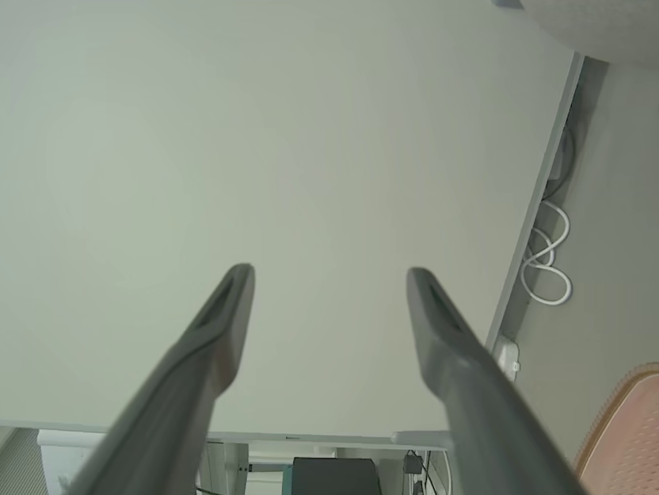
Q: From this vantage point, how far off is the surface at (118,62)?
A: 60.4 centimetres
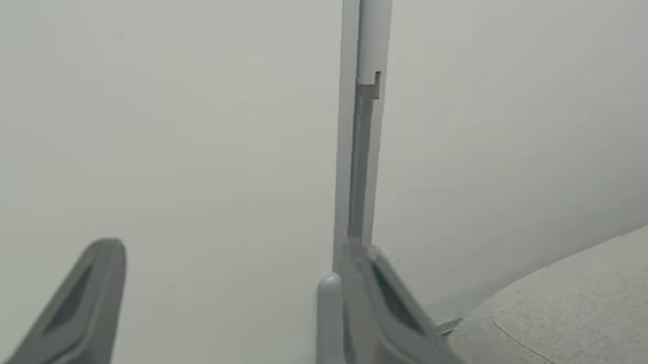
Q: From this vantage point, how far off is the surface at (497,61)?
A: 87.5 centimetres
